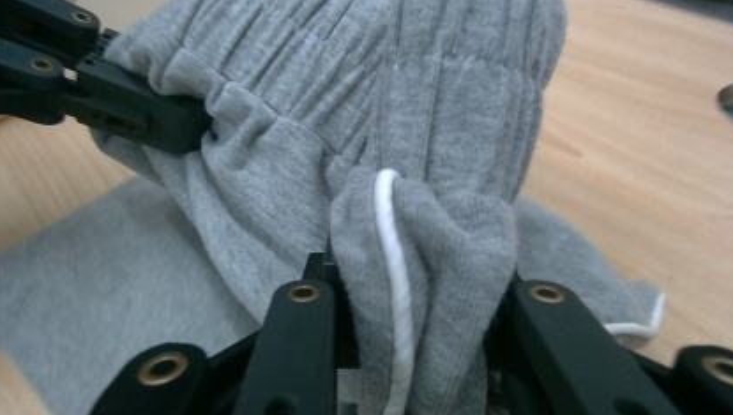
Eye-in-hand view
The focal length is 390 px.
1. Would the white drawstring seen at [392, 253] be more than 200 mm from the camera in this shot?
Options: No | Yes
No
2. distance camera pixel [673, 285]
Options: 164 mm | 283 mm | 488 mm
164 mm
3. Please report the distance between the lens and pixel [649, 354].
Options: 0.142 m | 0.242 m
0.142 m
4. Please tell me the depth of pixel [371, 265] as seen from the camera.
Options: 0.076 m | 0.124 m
0.076 m
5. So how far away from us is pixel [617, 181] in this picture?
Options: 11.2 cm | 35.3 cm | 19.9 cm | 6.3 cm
19.9 cm
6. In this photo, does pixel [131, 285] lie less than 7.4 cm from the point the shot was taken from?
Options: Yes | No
No
